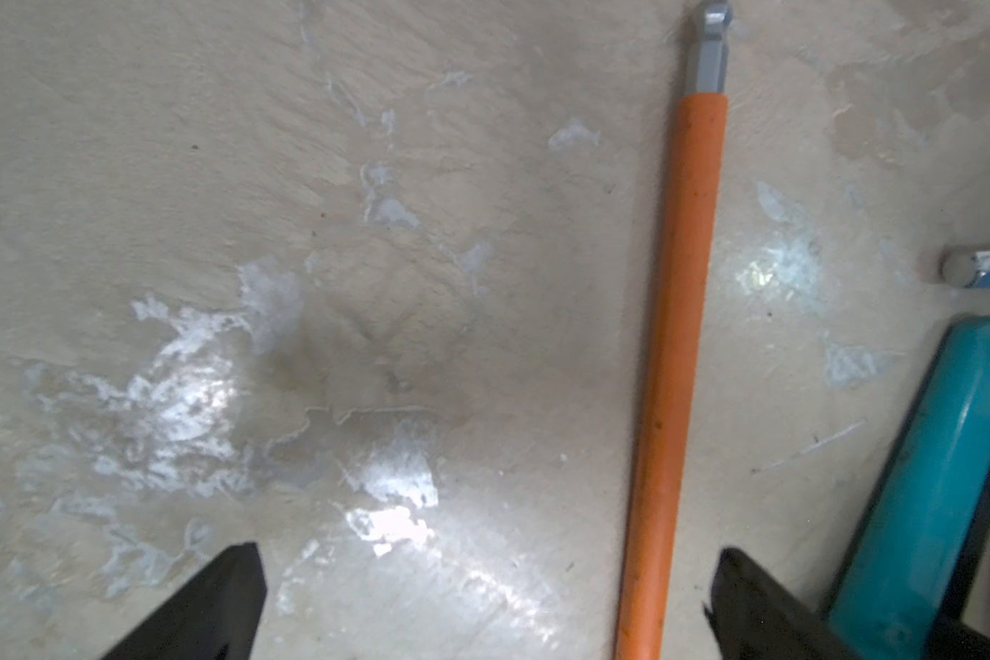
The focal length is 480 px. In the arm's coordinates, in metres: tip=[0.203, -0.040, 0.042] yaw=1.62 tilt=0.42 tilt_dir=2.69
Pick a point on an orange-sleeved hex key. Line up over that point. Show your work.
Orange-sleeved hex key: pixel (672, 371)
Where the gripper would land: (452, 499)
Offset right in the picture ≈ 0.055 m
Offset up in the picture ≈ 0.031 m
Picture right, in the arm's axes = (cos(yaw), sin(yaw)) = (cos(1.62), sin(1.62)) = (-0.049, 0.999)
Picture up, in the arm's axes = (-sin(yaw), cos(yaw)) = (-0.999, -0.049)
Move = offset right * picture right + offset up * picture up = 0.055 * (-0.049, 0.999) + 0.031 * (-0.999, -0.049) = (-0.034, 0.053) m
Target = tip + move = (0.203, -0.040) + (-0.034, 0.053) = (0.169, 0.013) m
Length of the move = sqrt((-0.034)^2 + 0.053^2) = 0.063 m
Lined up to begin with (within 0.02 m)? 0.063 >= 0.02, so no
